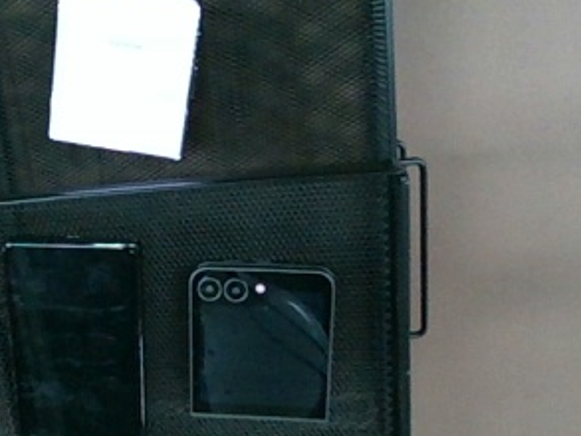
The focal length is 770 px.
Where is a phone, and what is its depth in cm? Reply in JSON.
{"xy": [74, 288], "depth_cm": 38.6}
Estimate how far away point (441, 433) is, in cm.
54.9
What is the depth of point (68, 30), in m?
0.394
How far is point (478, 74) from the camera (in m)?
0.464
